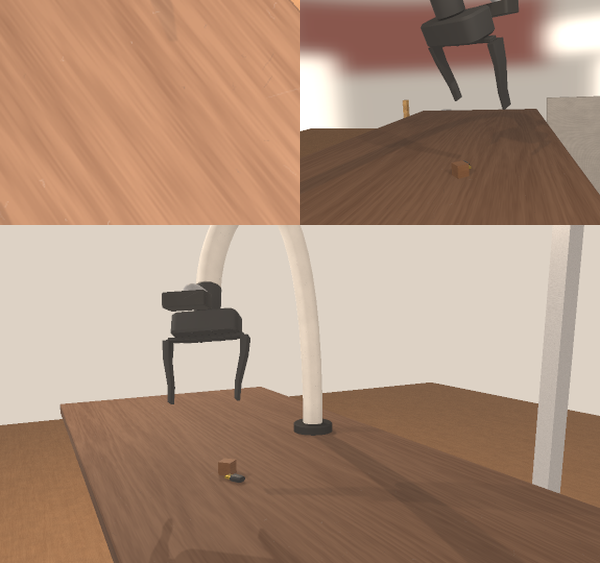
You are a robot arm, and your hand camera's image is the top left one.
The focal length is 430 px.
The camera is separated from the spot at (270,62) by 29.1 cm.
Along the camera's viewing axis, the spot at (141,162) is 28.3 cm out.
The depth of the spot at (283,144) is 27.9 cm.
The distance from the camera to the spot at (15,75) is 30.3 cm.
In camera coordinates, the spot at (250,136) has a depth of 28.2 cm.
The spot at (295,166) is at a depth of 27.5 cm.
